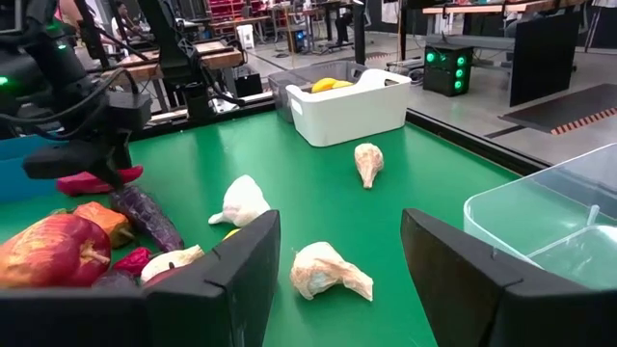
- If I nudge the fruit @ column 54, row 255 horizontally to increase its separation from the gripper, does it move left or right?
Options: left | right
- left
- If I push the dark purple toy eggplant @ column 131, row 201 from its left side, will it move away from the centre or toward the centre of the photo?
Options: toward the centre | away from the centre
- toward the centre
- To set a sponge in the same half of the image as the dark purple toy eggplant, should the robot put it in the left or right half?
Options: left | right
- left
